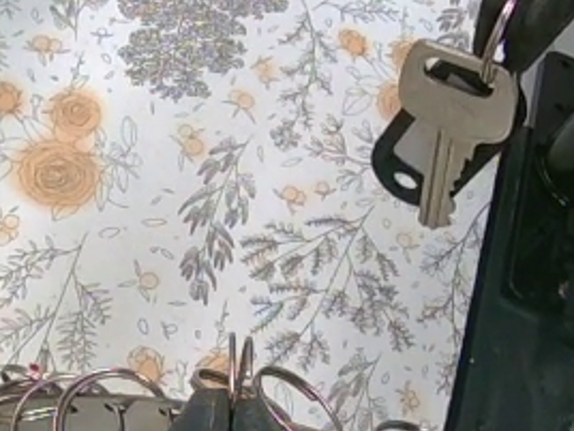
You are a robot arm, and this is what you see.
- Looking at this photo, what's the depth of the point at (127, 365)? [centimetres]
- 39.8 centimetres
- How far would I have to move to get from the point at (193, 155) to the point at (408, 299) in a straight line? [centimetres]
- 14.2 centimetres
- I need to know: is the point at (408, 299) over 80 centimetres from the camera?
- no
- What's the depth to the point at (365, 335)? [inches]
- 17.4 inches
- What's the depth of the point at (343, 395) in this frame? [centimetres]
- 42.1 centimetres
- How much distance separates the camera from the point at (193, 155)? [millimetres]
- 473 millimetres
